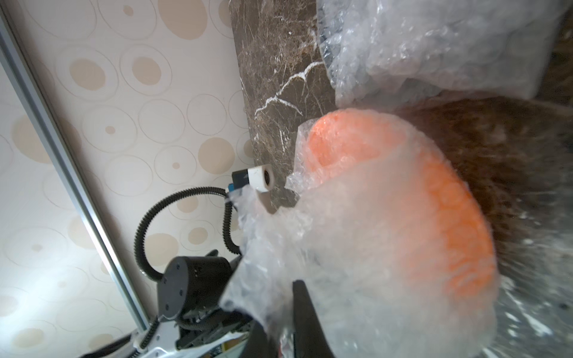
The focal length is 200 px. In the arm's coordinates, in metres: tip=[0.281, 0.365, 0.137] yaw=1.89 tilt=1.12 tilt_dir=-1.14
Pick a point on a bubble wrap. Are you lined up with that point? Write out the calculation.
Bubble wrap: pixel (400, 50)
Going straight down, the gripper lands at: (445, 212)
Error right in the picture ~ -0.043 m
Error up in the picture ~ 0.090 m
Picture right, in the arm's axes = (cos(yaw), sin(yaw)) = (cos(1.89), sin(1.89)) = (-0.314, 0.949)
Picture up, in the arm's axes = (-sin(yaw), cos(yaw)) = (-0.949, -0.314)
Move = error right * picture right + error up * picture up = -0.043 * (-0.314, 0.949) + 0.090 * (-0.949, -0.314) = (-0.072, -0.069) m
Target = tip + move = (0.281, 0.365) + (-0.072, -0.069) = (0.209, 0.296) m
Distance to move = sqrt((-0.072)**2 + (-0.069)**2) = 0.100 m
Lined up (within 0.02 m)? 0.100 >= 0.02, so no
